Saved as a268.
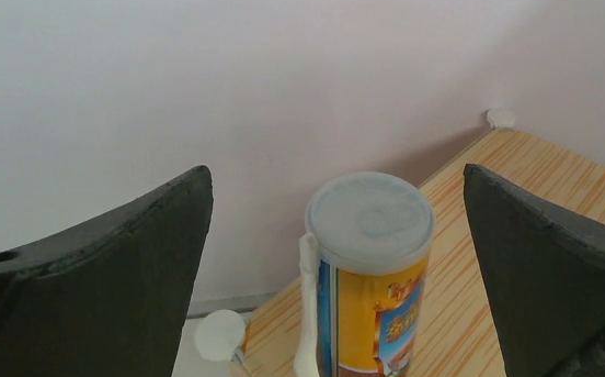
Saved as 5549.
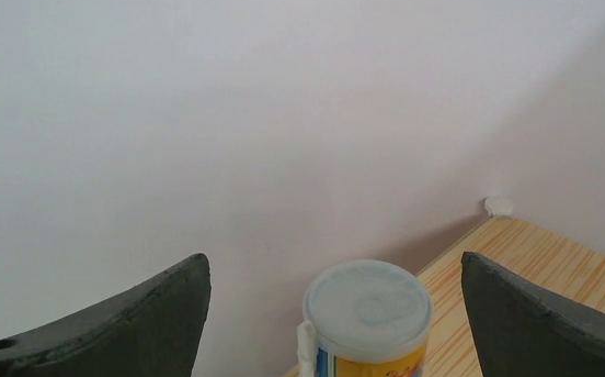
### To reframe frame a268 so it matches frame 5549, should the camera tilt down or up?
Up

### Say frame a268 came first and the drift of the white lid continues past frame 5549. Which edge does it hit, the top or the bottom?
The bottom

